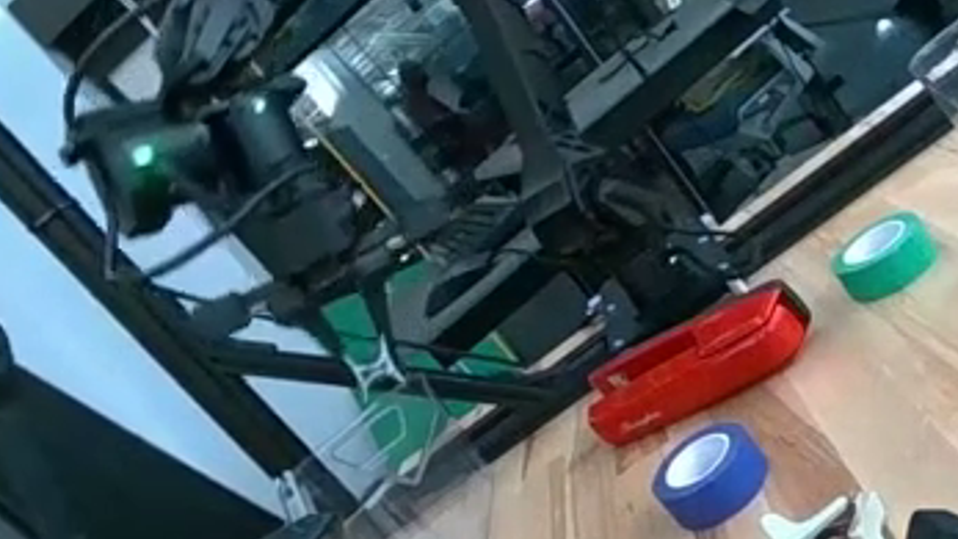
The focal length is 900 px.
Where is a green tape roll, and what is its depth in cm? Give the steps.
Position in the image: (884, 258)
Opposite edges: (841, 280), (930, 236)
Apparent size = √((930 - 841)² + (280 - 236)²) = 99 px
Actual size ≈ 5.8 cm
Distance = focal length · actual size / apparent size = 900 · 5.8 / 99 = 52.7 cm
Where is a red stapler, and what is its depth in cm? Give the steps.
Position in the image: (719, 352)
Opposite edges: (588, 420), (807, 307)
Apparent size = √((807 - 588)² + (420 - 307)²) = 246 px
Actual size ≈ 17.1 cm
Distance = focal length · actual size / apparent size = 900 · 17.1 / 246 = 62.6 cm
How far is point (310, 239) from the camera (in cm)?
57.3
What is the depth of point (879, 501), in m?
0.389
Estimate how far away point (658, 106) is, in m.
1.188
